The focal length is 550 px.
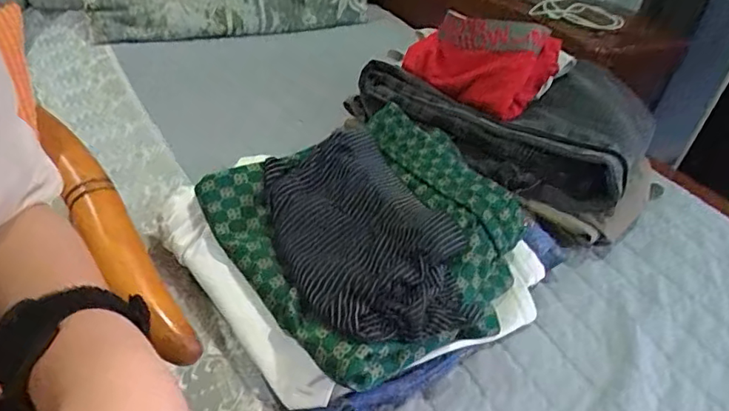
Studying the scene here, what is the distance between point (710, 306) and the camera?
1.955 feet

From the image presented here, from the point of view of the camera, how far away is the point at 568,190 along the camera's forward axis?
0.618 metres

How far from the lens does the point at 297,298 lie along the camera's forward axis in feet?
1.466

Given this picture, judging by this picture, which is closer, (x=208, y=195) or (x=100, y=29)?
(x=208, y=195)

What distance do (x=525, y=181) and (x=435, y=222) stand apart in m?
0.186

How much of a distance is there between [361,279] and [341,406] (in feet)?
0.322

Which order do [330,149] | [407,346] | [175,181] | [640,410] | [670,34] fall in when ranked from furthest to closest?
[670,34] → [175,181] → [330,149] → [640,410] → [407,346]

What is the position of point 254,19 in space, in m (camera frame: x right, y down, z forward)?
(-0.218, -0.367, 1.075)

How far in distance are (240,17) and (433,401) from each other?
0.837 metres

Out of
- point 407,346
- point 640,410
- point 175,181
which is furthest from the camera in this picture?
point 175,181

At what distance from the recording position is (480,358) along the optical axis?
49.8 centimetres

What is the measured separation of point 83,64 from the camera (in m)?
0.910

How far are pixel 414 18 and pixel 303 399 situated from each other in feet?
3.762

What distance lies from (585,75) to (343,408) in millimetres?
516

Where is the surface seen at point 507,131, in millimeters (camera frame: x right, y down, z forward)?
(167, -87, 642)

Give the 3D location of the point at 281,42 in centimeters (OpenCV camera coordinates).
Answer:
(-16.3, -32.0, 107.1)

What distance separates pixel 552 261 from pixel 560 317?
61 mm

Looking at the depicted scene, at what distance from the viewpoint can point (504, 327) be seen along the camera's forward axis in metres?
0.514

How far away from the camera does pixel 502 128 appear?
25.39 inches

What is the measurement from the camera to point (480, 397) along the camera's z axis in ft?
1.530

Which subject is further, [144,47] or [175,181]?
[144,47]

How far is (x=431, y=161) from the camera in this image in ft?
1.852
